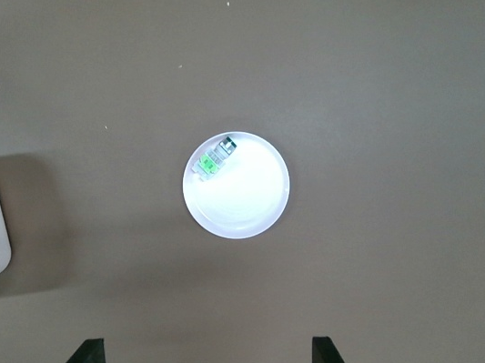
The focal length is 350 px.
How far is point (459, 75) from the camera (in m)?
0.584
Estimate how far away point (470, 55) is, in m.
0.579
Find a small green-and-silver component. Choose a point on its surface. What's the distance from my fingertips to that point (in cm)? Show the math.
Where the fingertips would meet: pixel (208, 344), depth ≈ 16.4 cm
Small green-and-silver component: pixel (210, 160), depth ≈ 59.2 cm
Ahead = object depth − fingertip depth = 59.2 − 16.4 = 42.8 cm
Right of the fingertips ≈ -2.5 cm
Down from the fingertips ≈ -15.3 cm
Straight-line distance = √(ahead² + right² + down²) = √(42.8² + (-2.5)² + (-15.3)²) = 45.5 cm
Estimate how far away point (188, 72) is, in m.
0.600
